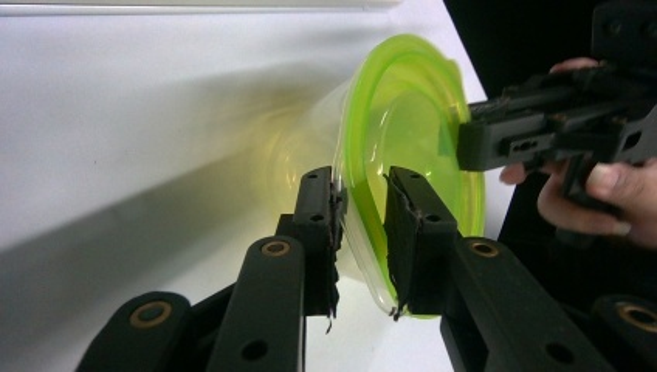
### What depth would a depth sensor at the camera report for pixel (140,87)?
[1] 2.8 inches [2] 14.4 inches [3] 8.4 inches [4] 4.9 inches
[4] 4.9 inches

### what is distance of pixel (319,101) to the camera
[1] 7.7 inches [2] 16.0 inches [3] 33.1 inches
[1] 7.7 inches

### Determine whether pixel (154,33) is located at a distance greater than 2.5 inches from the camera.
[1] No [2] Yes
[2] Yes

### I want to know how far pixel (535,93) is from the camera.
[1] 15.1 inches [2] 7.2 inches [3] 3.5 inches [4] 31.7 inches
[2] 7.2 inches

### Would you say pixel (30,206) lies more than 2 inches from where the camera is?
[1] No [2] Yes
[2] Yes

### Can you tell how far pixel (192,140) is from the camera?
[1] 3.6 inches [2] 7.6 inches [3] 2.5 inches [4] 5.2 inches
[4] 5.2 inches

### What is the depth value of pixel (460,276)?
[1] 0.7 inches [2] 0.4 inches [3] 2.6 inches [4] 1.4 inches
[3] 2.6 inches

